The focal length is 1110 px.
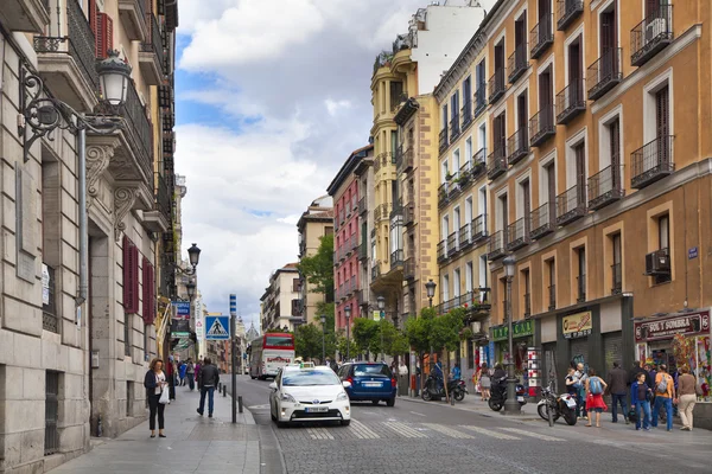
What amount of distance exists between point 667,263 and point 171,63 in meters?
29.1

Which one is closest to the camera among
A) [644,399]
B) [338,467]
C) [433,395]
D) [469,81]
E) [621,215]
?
[338,467]

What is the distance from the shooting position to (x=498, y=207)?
149 ft

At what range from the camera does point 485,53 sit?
47312mm

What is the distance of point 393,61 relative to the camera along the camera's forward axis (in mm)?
63531

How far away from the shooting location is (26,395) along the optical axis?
44.9 feet

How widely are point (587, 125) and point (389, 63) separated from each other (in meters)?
32.2

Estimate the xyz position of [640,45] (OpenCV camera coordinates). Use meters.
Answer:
(7.74, -5.22, 30.17)

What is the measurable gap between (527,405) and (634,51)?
44.0ft

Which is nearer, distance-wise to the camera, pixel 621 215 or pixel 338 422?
pixel 338 422

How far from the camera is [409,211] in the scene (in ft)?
197

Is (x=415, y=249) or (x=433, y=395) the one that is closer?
(x=433, y=395)

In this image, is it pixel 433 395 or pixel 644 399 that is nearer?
pixel 644 399

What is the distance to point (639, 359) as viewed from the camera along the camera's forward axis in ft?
99.9

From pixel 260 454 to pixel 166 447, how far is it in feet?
7.01

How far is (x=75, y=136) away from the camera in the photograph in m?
17.8

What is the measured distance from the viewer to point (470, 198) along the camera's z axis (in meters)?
51.1

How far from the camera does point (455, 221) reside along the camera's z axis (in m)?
54.2

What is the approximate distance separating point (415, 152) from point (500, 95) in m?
14.7

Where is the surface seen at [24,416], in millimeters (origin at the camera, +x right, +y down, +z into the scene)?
(-4042, 2191, 13500)

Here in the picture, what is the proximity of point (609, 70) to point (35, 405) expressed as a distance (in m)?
22.9

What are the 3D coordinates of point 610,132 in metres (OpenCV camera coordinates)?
(7.65, -3.16, 33.31)

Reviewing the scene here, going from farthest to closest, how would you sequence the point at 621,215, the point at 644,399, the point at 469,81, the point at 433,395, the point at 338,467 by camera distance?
the point at 469,81 > the point at 433,395 > the point at 621,215 > the point at 644,399 > the point at 338,467
